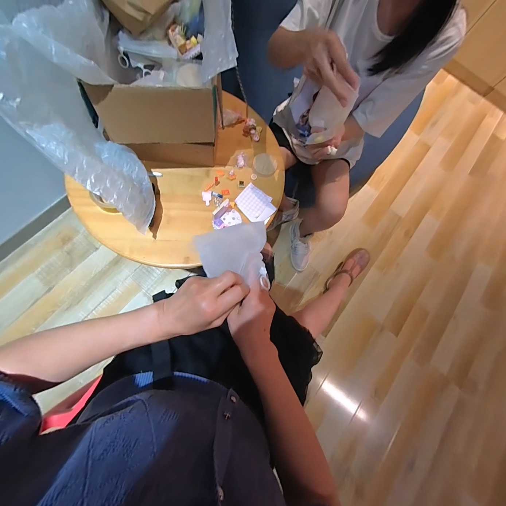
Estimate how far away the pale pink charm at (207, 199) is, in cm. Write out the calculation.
Endpoints: (206, 191), (206, 206)
Real span ~ 4.0 cm
Apparent span = 206 - 191 = 15 px
Focal length ~ 220 px
Depth = focal length * real span / apparent span = 220 * 4.0 / 15 = 58.7 cm
